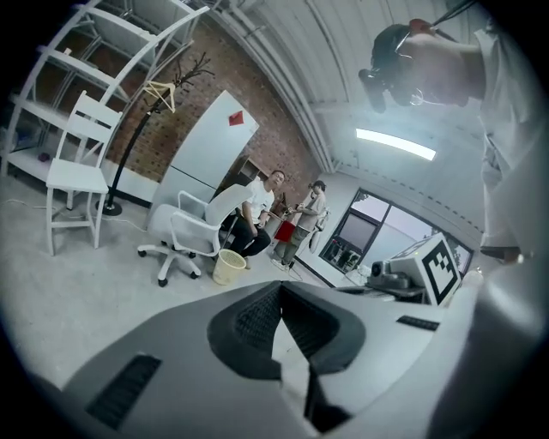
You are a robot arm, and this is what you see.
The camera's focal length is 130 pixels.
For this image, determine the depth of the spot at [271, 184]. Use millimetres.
1465 mm
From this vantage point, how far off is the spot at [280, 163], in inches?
96.7 in
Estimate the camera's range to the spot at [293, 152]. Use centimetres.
255.3 cm
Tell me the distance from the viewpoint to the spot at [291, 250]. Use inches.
85.6 in
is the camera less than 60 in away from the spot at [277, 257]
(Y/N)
N
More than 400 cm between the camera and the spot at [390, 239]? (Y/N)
N
